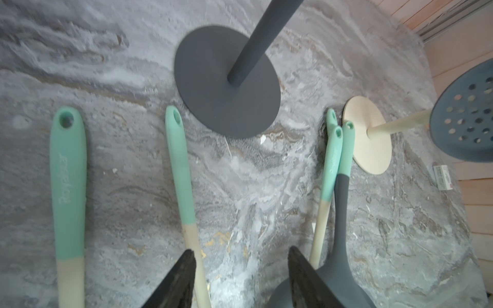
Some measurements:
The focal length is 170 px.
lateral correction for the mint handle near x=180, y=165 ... Left
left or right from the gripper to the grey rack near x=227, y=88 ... Left
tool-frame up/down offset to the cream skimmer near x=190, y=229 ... 3.7 cm down
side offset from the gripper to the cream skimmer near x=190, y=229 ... 4.7 cm to the left
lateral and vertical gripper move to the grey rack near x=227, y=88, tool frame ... 1.8 cm to the left and 6.3 cm up
